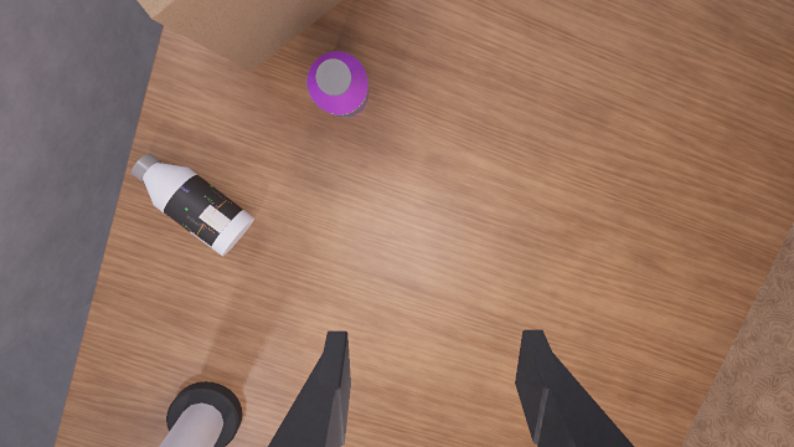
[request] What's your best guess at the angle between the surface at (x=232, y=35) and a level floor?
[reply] Approx. 90 deg
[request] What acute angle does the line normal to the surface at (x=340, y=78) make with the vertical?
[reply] Approx. 0 deg
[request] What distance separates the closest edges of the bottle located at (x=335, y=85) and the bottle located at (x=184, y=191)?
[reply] Approx. 15 cm
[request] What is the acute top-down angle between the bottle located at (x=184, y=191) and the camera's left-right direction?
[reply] Approx. 40 deg
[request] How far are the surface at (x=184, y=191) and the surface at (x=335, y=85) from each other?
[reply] Approx. 22 cm
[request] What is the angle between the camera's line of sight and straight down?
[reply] Approx. 11 deg
